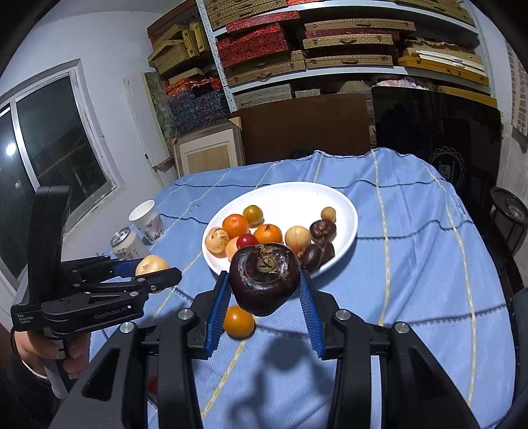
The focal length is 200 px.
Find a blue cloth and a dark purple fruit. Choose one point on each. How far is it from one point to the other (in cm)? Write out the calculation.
Blue cloth: at (404, 270), depth ~ 21.6 cm
Dark purple fruit: at (263, 271), depth ~ 11.4 cm
Offset in the image plane ~ 18.6 cm
Depth offset = 21.6 - 11.4 = 10.2 cm
Total distance = sqrt(offset in the image plane**2 + depth offset**2) = sqrt(18.6**2 + 10.2**2) = 21.2 cm
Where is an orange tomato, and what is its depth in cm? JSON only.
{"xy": [235, 224], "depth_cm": 33.3}
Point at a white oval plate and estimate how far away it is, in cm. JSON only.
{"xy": [288, 204], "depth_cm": 40.4}
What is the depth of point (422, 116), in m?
0.75
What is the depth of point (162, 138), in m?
1.44
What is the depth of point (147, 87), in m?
1.16
